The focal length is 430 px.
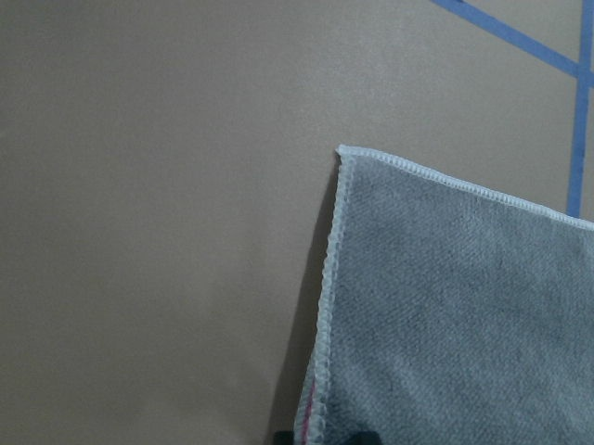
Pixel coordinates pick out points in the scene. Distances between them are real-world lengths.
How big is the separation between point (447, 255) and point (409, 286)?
25mm

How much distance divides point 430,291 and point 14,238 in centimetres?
16.3

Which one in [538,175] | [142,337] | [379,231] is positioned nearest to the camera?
[142,337]

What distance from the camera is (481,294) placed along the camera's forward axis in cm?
20.0

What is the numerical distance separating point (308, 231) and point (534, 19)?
188 millimetres

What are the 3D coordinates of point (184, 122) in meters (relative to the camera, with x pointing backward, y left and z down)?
(-0.171, 0.045, -0.040)

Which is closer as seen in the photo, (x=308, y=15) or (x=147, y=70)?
(x=147, y=70)

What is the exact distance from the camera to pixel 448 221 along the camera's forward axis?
202 millimetres

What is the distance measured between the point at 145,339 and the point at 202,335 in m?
0.02

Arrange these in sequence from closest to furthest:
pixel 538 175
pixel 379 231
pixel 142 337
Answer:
pixel 142 337 < pixel 379 231 < pixel 538 175

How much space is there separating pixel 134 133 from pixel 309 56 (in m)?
0.08

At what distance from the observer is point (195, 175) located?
169 millimetres

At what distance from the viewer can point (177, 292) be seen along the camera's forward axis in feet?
0.53

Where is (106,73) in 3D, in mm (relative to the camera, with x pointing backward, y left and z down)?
(-164, 73, -57)

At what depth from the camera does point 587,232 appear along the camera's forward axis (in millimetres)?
232

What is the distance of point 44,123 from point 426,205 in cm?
16.0

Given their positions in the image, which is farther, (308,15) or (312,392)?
(308,15)

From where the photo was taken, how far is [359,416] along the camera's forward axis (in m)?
0.17

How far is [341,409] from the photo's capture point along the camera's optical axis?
16.5 centimetres

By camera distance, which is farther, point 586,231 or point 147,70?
point 586,231

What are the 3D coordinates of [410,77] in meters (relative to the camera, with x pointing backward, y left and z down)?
(-0.209, -0.055, -0.071)

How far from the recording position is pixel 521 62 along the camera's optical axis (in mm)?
236

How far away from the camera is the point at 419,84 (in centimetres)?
21.0
